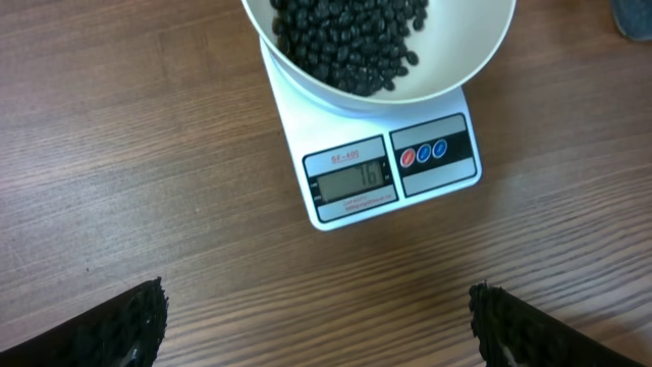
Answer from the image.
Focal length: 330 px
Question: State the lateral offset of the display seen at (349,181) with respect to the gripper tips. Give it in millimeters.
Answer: right 18 mm

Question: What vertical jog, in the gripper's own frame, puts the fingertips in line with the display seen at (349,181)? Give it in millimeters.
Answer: down 42 mm

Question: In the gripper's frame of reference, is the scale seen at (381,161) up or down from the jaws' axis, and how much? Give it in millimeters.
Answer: down 28 mm

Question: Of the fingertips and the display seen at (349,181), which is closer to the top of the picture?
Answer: the display seen at (349,181)

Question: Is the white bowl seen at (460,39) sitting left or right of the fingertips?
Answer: right

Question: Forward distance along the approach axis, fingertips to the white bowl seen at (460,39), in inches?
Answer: 7.0 in

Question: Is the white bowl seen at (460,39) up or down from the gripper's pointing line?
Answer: up

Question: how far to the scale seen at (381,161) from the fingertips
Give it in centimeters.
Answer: 18.4 cm

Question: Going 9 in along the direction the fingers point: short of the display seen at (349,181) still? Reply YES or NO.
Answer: NO

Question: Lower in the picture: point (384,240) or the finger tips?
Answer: the finger tips

